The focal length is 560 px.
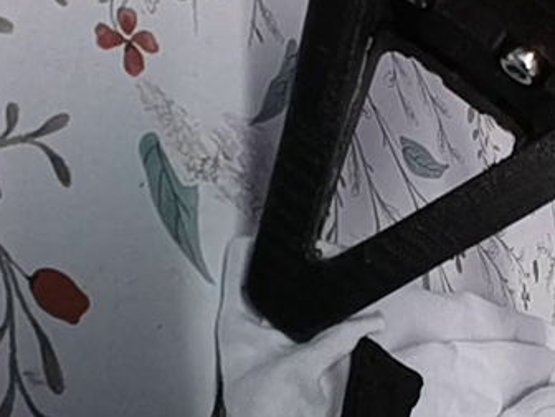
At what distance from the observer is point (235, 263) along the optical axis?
4.65 inches

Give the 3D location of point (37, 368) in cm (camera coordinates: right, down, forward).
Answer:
(-3.8, 2.5, 8.1)

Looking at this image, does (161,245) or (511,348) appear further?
(511,348)

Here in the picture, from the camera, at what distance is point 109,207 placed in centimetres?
9.9

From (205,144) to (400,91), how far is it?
97 mm

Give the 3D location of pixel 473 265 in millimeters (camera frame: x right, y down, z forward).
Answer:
(75, 21, 206)

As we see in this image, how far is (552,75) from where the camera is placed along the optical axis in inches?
3.09

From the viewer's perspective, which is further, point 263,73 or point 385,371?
point 263,73

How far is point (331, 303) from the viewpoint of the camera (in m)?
0.10

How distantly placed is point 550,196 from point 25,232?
0.281 ft

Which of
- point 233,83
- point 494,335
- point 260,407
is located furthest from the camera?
point 494,335

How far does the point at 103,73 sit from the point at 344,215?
75 millimetres

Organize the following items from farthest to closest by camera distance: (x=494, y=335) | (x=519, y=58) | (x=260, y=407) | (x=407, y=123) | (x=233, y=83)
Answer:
(x=407, y=123) → (x=494, y=335) → (x=233, y=83) → (x=260, y=407) → (x=519, y=58)

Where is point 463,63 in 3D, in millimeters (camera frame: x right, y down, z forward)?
(32, -26, 93)

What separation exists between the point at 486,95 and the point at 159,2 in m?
0.07

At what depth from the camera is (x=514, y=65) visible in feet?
0.27

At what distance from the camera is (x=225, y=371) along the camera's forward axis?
4.23 inches

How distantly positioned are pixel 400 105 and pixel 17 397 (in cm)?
15.4

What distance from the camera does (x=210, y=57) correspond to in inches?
4.99

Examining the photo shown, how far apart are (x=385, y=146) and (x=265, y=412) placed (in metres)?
0.10

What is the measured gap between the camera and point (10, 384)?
7.7 centimetres

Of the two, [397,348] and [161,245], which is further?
[397,348]

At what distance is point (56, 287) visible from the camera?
0.286 feet
